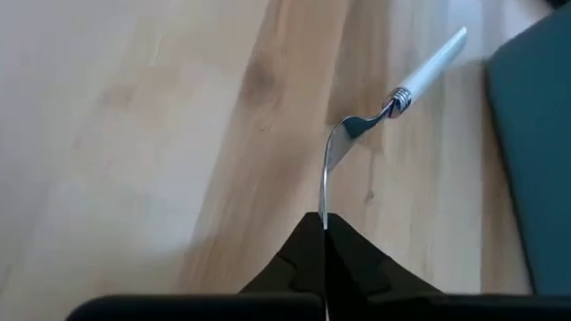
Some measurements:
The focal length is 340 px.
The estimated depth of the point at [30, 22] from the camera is 102 mm.
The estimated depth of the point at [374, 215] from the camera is 163 mm.
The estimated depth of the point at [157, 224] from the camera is 108 mm.
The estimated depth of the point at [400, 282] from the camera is 62 mm.
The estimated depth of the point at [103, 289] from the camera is 96 mm.
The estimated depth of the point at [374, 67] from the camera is 188 mm.
